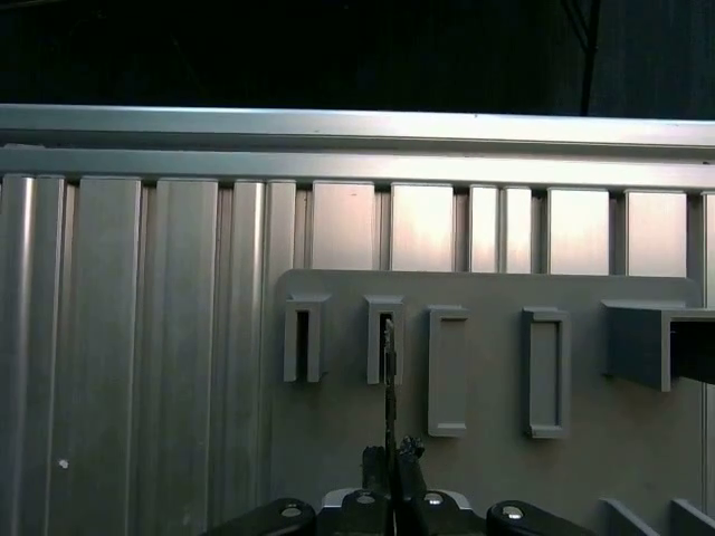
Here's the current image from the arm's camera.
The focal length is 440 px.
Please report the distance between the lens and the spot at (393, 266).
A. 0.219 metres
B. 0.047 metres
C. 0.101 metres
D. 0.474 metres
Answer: A. 0.219 metres
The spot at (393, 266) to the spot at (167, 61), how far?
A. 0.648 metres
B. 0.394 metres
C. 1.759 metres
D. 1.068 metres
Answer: D. 1.068 metres
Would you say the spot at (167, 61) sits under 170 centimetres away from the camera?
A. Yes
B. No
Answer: A. Yes
